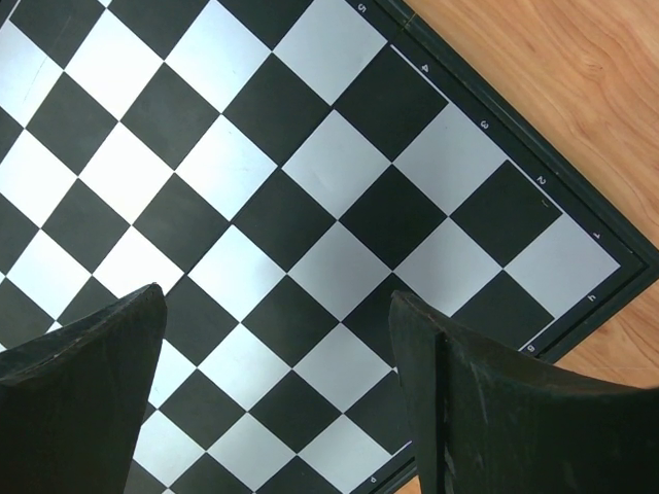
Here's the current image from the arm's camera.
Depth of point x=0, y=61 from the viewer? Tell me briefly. About 7.8 in from the camera.
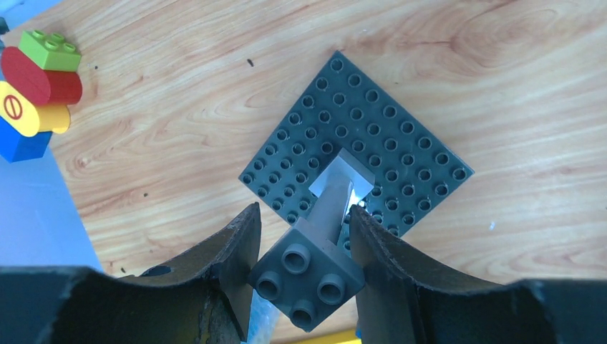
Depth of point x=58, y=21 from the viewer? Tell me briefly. About 12.0 in from the camera.
